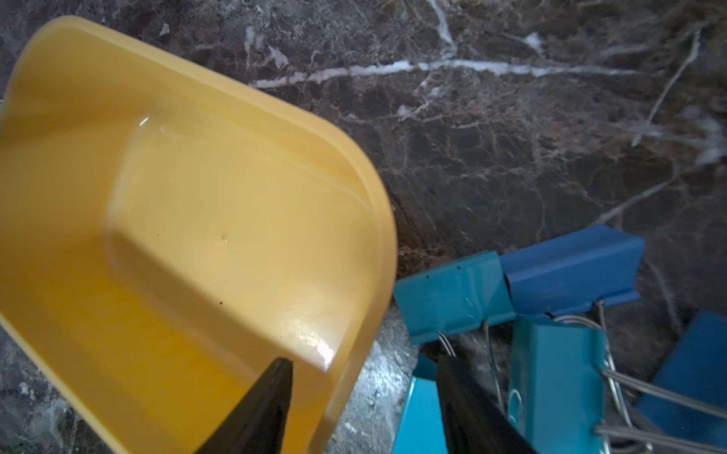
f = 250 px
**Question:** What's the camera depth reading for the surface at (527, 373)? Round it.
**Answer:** 10 centimeters

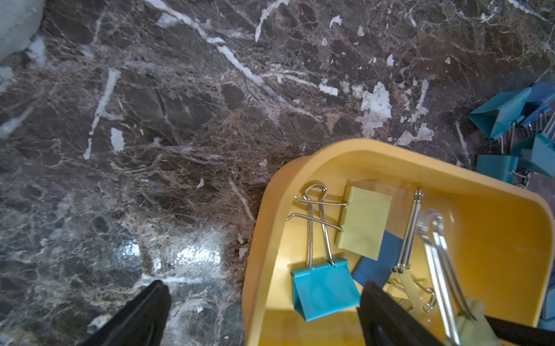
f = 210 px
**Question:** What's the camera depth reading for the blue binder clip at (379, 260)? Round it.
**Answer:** 19 centimeters

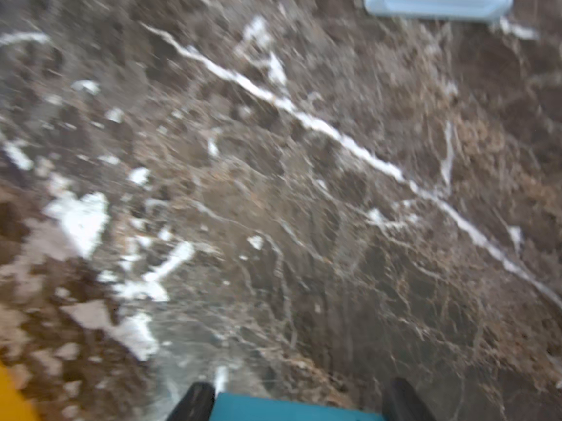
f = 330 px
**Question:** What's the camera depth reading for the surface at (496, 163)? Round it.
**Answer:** 17 centimeters

